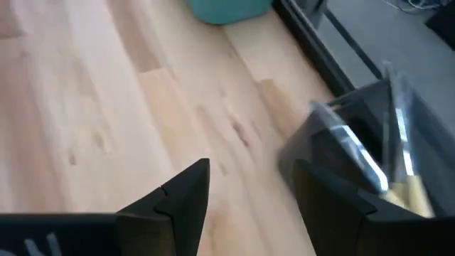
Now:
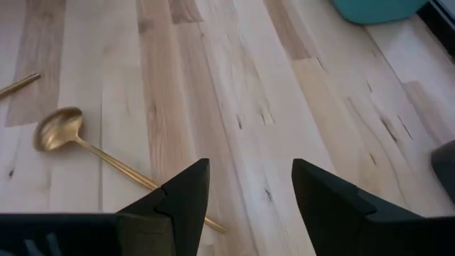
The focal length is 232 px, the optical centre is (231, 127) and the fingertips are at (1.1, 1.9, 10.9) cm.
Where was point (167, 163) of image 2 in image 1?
out of view
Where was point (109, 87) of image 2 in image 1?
out of view
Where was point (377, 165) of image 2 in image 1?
[226, 175]
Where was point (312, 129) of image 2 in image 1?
[158, 148]
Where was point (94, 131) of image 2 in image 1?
out of view
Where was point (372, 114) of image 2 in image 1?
[224, 120]
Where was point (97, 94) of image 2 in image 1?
out of view
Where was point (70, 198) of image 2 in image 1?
out of view
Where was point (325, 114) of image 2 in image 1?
[174, 129]
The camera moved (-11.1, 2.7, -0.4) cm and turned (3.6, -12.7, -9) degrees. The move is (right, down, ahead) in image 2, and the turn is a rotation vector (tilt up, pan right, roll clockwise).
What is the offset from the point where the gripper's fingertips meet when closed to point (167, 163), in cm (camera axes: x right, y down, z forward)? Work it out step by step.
Same point in image 1: out of view, so can't triangulate
Estimated depth ≈ 21.9 cm
Right of the camera = (x - centre x) · depth / focal length = (167 - 231) · 21.9 / 232 = -6.0 cm
Down from the camera = (y - centre y) · depth / focal length = (163 - 127) · 21.9 / 232 = 3.4 cm
Offset = (right, down, depth) - fingertips = (-6.0, 3.4, 21.9) - (1.1, 1.9, 10.9) = (-7.1, 1.5, 11.0) cm
Is that point where the fingertips would close? no
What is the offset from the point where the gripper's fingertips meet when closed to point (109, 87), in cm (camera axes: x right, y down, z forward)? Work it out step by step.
Same point in image 1: out of view, so can't triangulate
Estimated depth ≈ 25.1 cm
Right of the camera ≈ -13.3 cm
Down from the camera ≈ -4.5 cm
Offset = (right, down, depth) - fingertips = (-13.3, -4.5, 25.1) - (1.1, 1.9, 10.9) = (-14.4, -6.4, 14.2) cm
Is that point where the fingertips would close? no
